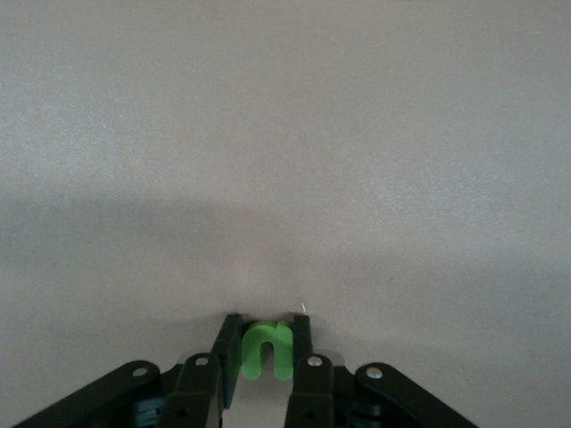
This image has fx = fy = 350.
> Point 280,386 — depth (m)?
0.158 m
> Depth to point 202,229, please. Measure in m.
0.156 m
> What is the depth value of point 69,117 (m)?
0.154 m
